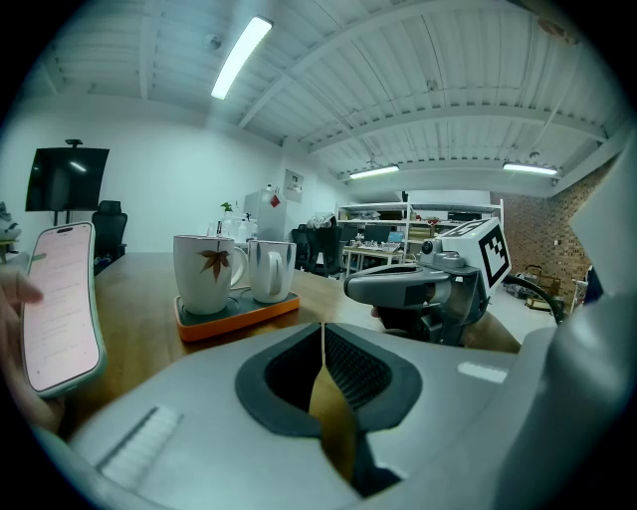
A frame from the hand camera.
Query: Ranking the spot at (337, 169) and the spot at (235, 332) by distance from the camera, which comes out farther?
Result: The spot at (337, 169) is further away.
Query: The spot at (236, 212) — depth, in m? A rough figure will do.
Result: The spot at (236, 212) sits about 2.4 metres away.
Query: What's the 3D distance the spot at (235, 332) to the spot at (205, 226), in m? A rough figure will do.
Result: 2.6 metres or so.
